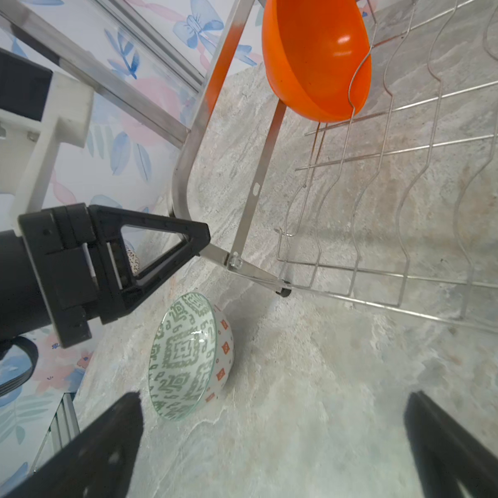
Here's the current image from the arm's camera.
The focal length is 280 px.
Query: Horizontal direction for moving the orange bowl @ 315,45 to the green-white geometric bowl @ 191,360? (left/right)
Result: left
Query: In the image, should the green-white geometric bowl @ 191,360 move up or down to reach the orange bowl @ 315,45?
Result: up
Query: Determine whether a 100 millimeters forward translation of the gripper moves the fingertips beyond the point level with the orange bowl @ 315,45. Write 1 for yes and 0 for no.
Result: 0
